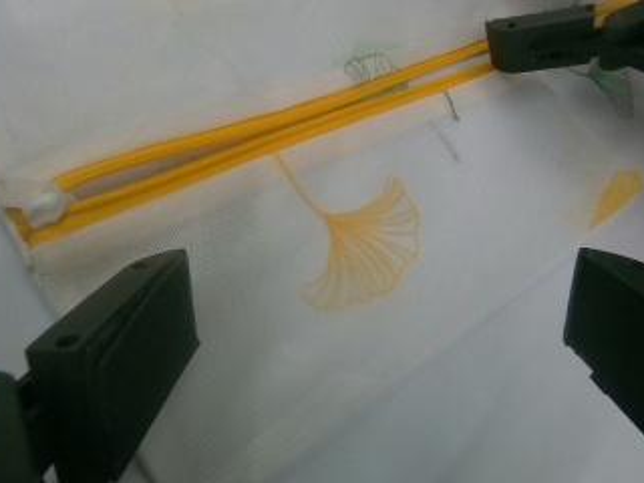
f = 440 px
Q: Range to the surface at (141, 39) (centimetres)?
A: 13.9 cm
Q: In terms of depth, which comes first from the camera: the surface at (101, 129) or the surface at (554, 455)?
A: The surface at (101, 129)
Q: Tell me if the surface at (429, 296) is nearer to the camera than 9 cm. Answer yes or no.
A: No
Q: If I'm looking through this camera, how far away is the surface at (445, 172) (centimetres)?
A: 16.7 cm
